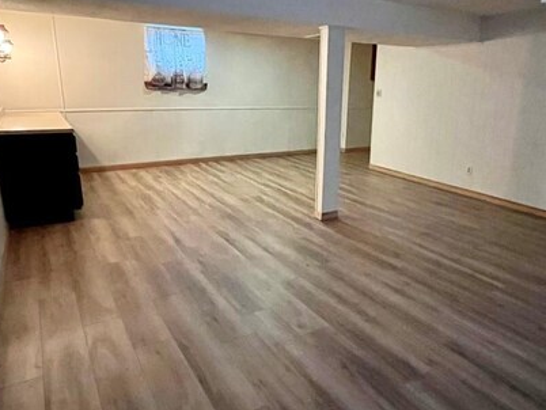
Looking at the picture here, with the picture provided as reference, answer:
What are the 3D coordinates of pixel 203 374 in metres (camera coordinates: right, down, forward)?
(-0.33, 0.82, 2.07)

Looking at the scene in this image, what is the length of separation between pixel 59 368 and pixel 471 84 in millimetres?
5271

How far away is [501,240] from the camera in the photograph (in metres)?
3.81

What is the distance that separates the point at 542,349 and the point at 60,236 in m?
3.86

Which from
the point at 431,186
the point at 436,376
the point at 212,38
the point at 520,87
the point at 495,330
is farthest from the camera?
the point at 212,38

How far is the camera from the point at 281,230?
161 inches

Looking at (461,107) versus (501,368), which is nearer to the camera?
(501,368)

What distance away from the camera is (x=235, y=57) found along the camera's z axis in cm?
720

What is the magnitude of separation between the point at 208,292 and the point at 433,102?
4.42 m

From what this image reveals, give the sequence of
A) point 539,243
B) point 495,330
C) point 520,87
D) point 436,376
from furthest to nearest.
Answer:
1. point 520,87
2. point 539,243
3. point 495,330
4. point 436,376

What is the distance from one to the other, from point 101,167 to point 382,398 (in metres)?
5.77

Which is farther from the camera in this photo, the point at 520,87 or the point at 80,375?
the point at 520,87

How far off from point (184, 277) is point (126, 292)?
40 centimetres

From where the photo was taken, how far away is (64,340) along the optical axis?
239cm

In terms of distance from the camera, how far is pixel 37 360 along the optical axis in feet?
7.30

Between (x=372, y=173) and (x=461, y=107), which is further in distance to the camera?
(x=372, y=173)

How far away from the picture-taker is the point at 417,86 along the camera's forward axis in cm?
587

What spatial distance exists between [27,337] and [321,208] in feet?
9.15

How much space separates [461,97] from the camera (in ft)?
17.3

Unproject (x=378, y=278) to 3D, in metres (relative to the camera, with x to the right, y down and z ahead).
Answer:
(0.80, 0.55, 3.04)

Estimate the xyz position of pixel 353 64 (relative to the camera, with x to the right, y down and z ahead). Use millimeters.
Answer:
(1722, -2958, 8429)

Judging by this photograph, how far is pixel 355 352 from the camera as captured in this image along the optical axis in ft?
7.23

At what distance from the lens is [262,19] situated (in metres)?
3.64
